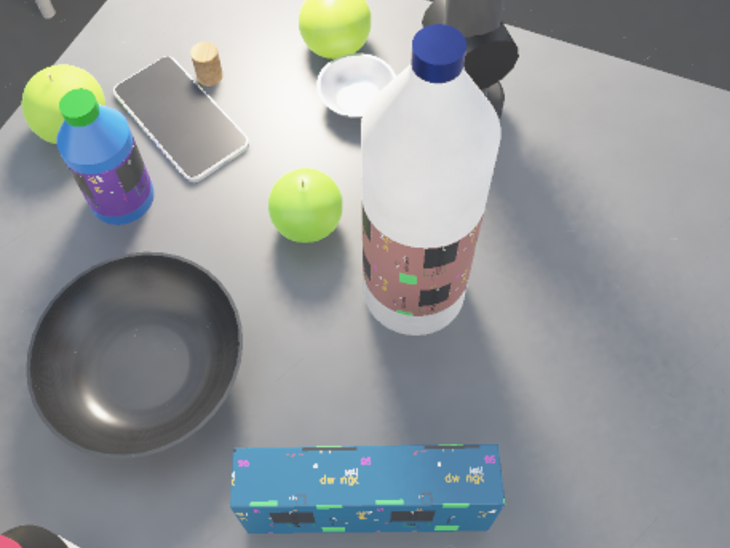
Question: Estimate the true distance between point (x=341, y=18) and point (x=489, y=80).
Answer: about 168 mm

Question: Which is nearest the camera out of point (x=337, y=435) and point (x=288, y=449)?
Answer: point (x=288, y=449)

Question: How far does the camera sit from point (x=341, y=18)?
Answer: about 791 mm

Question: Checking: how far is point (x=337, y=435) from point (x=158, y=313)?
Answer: about 186 mm

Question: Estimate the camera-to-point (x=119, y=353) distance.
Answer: about 699 mm

